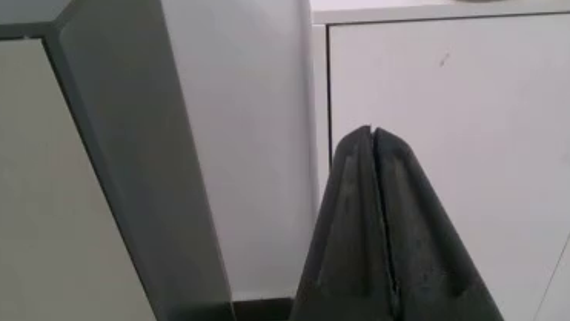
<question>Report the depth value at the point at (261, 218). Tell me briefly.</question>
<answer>25.2 inches or so.</answer>
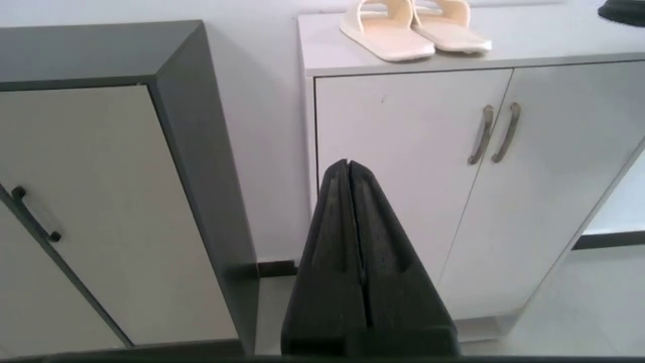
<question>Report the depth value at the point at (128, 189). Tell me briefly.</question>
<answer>13.4 inches or so.</answer>
